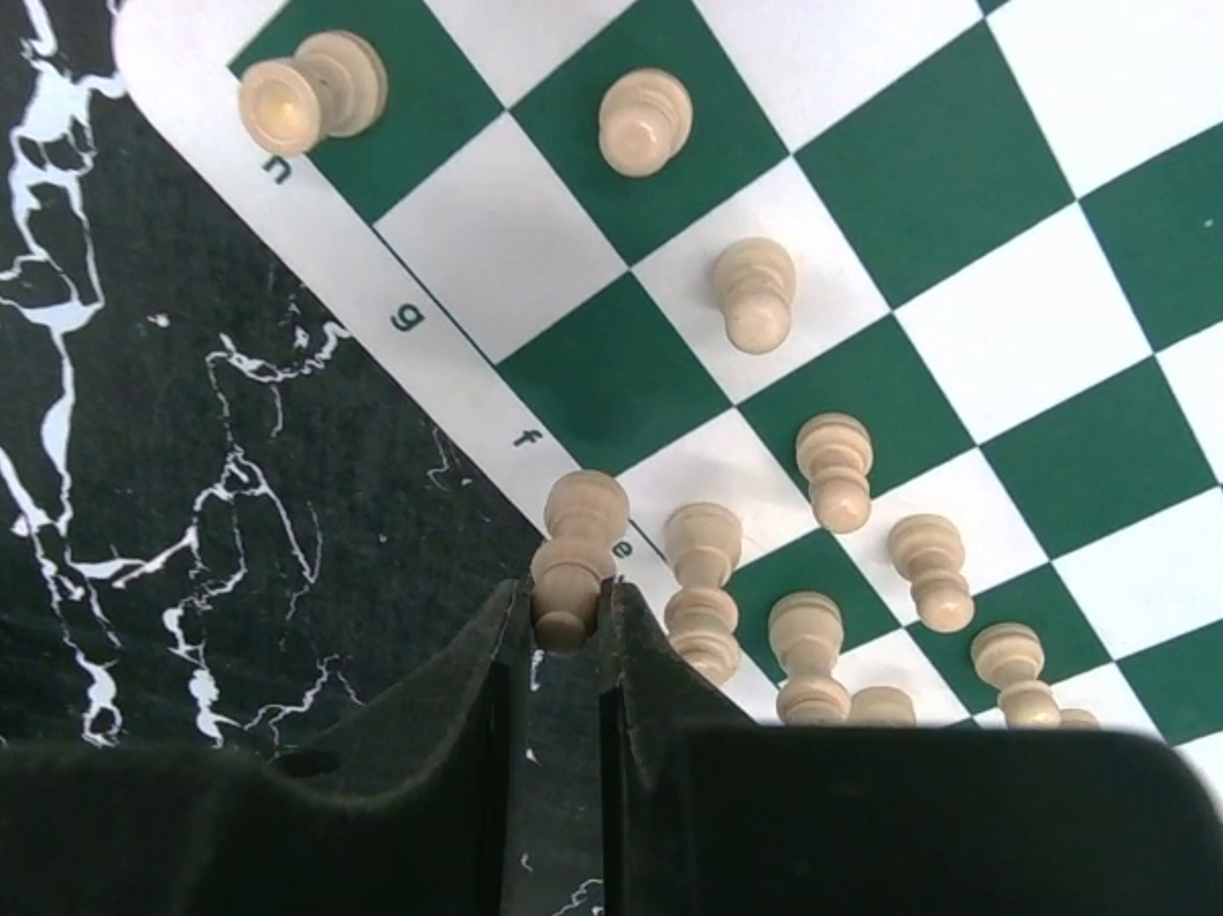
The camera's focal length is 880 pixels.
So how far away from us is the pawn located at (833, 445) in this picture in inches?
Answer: around 7.1 inches
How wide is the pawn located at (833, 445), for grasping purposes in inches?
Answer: around 0.6 inches
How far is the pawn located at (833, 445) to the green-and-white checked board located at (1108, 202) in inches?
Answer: around 2.6 inches
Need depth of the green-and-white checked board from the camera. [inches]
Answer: around 6.2 inches
